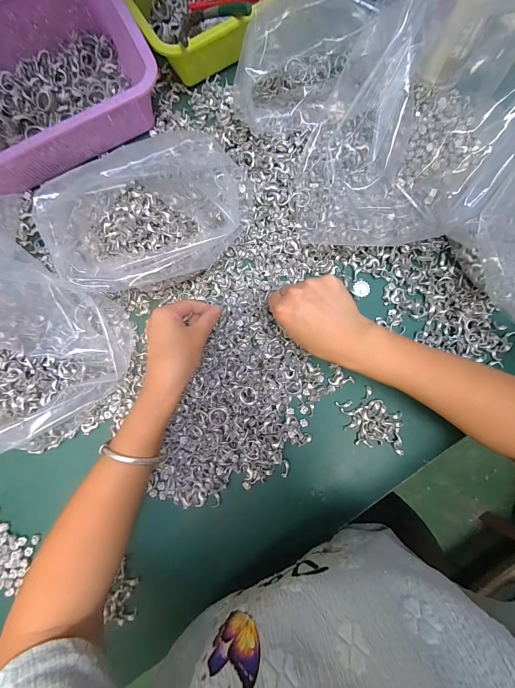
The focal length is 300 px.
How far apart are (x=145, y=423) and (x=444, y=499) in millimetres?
1155

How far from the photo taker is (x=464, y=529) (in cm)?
101.0

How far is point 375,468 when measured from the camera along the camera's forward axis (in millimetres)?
350

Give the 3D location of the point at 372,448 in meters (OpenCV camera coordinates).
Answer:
(0.134, 0.122, 0.352)

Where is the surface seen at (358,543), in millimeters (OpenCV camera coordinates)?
(93, 184, 278)

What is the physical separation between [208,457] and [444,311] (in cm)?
33.4

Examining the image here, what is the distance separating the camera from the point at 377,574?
0.721 ft

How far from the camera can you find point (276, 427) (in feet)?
1.147

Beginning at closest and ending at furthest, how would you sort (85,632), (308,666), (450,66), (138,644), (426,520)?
(308,666)
(85,632)
(138,644)
(450,66)
(426,520)

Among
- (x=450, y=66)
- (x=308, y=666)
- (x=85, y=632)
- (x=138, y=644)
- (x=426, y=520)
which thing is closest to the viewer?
(x=308, y=666)

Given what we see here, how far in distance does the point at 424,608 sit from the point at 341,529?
0.152 m

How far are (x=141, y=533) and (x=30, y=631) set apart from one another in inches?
5.11

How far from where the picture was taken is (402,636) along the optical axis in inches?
7.16

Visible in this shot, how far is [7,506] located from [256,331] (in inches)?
14.55

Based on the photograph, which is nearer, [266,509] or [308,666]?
[308,666]

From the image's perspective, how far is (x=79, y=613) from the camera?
23.8cm

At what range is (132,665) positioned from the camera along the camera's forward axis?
0.340m

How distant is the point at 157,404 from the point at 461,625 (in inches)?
10.38

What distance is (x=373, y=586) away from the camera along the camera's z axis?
211mm

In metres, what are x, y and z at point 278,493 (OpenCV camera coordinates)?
(0.024, 0.172, 0.349)

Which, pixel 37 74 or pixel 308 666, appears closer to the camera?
pixel 308 666

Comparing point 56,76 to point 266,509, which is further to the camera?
point 56,76

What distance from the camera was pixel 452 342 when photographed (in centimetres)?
36.1
